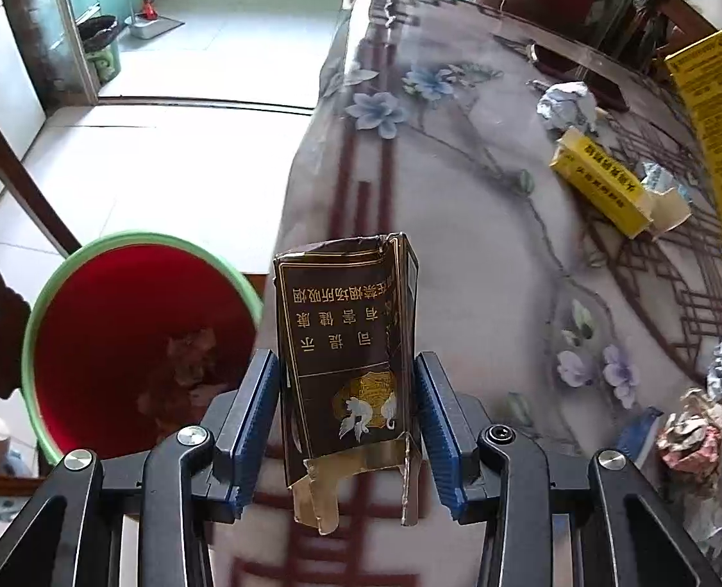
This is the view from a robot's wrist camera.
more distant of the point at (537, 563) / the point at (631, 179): the point at (631, 179)
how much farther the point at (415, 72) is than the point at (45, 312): 9 centimeters
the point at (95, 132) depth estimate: 118 centimeters
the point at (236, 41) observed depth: 154 centimeters
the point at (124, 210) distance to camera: 107 centimeters
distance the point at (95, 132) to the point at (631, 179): 165 centimeters
